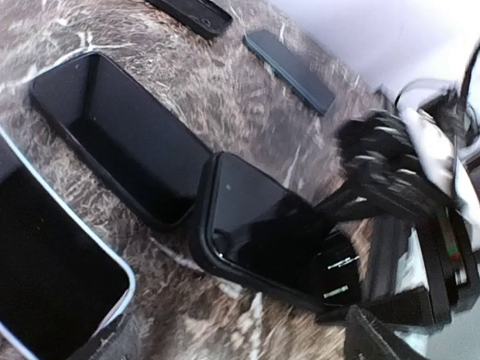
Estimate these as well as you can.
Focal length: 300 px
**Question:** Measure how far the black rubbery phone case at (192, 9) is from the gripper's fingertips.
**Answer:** I estimate 0.361 meters.

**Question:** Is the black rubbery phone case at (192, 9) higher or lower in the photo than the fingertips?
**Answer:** In the photo, the black rubbery phone case at (192, 9) appears higher than the fingertips.

